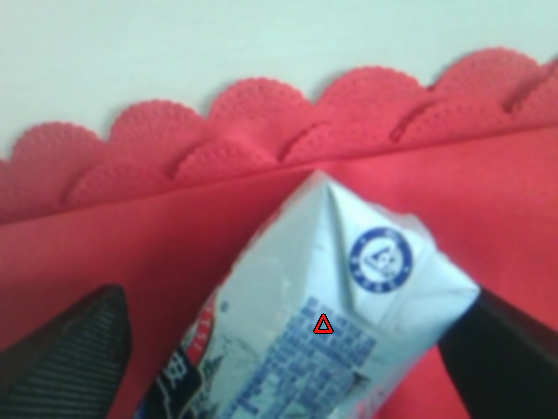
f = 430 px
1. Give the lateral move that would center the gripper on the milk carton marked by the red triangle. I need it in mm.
right: 9 millimeters
